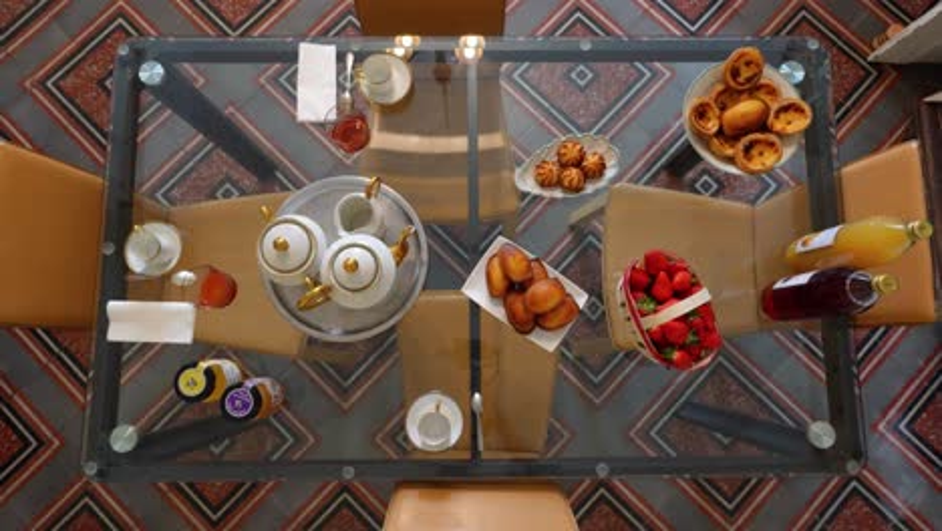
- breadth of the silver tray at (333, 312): 1.1 feet
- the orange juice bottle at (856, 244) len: 0.9 feet
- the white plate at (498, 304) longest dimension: 0.7 feet
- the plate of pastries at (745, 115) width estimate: 0.8 feet
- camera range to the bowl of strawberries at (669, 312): 6.2 feet
